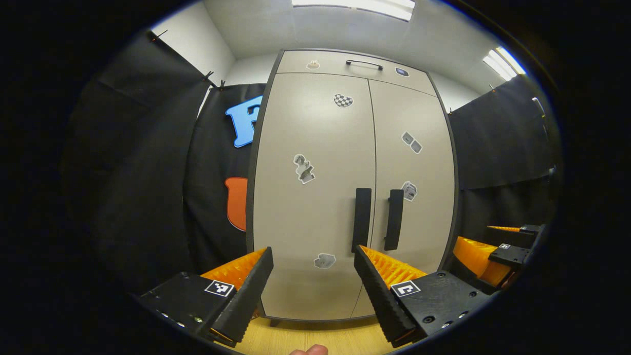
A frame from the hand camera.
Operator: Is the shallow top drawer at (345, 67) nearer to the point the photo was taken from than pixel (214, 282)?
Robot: no
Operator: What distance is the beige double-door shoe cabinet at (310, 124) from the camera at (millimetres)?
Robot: ~331 millimetres
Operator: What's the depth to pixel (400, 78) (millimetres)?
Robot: ~362 millimetres
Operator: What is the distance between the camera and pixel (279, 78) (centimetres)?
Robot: ~34.1 centimetres
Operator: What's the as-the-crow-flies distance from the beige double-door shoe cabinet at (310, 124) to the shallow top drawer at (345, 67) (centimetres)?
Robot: ~24.4 centimetres
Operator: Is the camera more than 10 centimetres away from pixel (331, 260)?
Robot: yes
